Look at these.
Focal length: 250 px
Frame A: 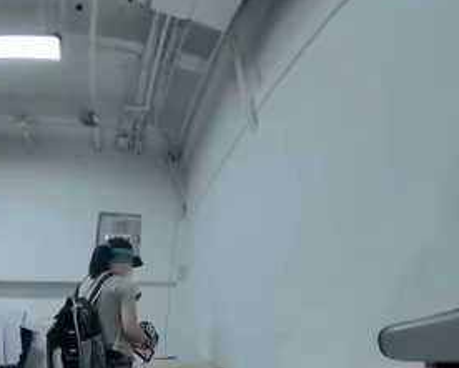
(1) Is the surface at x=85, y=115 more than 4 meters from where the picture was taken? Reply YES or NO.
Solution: NO
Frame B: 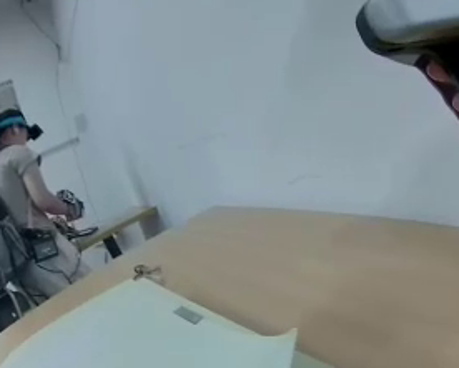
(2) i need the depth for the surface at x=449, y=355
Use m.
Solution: Approx. 0.13 meters
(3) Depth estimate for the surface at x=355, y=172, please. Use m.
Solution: Approx. 0.46 meters
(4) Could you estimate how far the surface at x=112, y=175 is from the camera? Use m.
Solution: Approx. 2.20 meters
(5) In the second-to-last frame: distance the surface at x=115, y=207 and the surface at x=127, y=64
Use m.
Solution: Approx. 1.47 meters
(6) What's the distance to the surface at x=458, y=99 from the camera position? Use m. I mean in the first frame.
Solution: Approx. 0.46 meters
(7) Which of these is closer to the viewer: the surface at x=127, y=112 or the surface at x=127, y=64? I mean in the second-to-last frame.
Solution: The surface at x=127, y=64
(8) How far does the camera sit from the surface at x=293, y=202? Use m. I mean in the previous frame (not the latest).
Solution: Approx. 0.98 meters
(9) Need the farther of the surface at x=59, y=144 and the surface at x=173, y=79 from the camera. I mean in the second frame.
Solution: The surface at x=59, y=144
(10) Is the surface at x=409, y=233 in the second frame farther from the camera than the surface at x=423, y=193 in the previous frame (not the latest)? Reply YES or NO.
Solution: NO
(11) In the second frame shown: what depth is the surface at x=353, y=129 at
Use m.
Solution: Approx. 0.45 meters
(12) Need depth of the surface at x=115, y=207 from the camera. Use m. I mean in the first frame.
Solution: Approx. 2.83 meters
